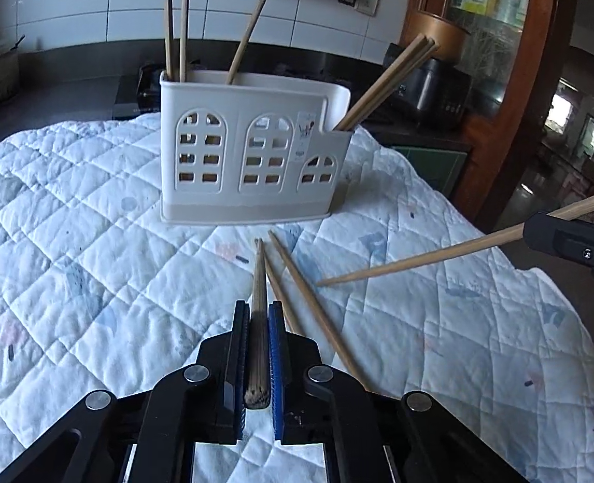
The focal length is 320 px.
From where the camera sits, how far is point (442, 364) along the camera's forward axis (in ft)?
0.807

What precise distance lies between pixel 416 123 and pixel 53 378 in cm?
109.2

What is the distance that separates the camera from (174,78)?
0.257 meters

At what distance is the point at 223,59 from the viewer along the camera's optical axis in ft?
3.105

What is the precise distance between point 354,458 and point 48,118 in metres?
0.781

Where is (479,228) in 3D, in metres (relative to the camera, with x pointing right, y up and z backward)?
(0.753, 0.048, -1.159)

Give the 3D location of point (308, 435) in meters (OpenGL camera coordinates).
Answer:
(0.004, -0.049, -0.071)

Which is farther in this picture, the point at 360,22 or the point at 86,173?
the point at 360,22

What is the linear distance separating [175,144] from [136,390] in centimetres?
20.3

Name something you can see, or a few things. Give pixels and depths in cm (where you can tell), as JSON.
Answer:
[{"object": "white utensil holder", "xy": [251, 153], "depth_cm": 28.3}, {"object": "wooden chopstick", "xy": [258, 289]}, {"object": "quilted cloth", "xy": [59, 258], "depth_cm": 23.6}]

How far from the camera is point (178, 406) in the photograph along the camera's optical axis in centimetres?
6.5

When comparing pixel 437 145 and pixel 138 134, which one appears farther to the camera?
pixel 437 145

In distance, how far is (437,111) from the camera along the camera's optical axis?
0.916 m

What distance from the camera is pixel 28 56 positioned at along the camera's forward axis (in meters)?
0.607

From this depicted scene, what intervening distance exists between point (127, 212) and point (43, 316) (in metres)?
0.149

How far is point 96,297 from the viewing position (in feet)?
0.718

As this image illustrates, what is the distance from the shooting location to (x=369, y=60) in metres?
1.203

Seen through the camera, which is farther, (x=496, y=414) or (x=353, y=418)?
(x=496, y=414)
